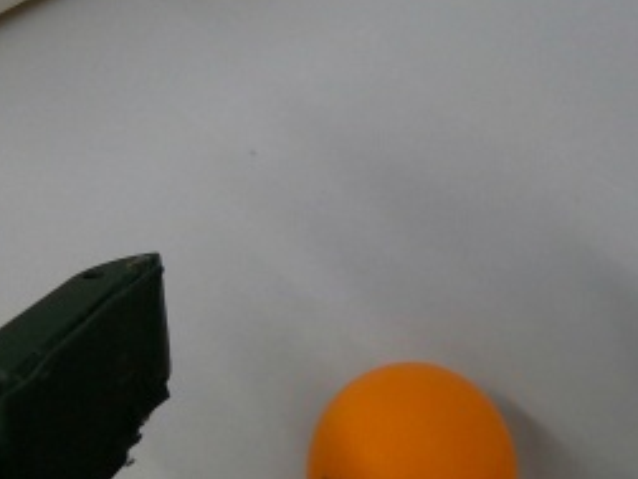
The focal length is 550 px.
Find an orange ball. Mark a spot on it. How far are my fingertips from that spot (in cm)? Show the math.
Where the fingertips would meet: at (422, 262), depth ≈ 11.2 cm
Orange ball: at (413, 449), depth ≈ 9.5 cm
Forward = object depth - fingertip depth = 9.5 - 11.2 = -1.7 cm
Right of the fingertips ≈ -0.3 cm
Down from the fingertips ≈ 3.1 cm
Distance = √(forward² + right² + down²) = √((-1.7)² + (-0.3)² + 3.1²) = 3.5 cm
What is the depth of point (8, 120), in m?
0.195
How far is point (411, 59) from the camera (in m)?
0.199
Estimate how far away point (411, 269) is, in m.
0.153
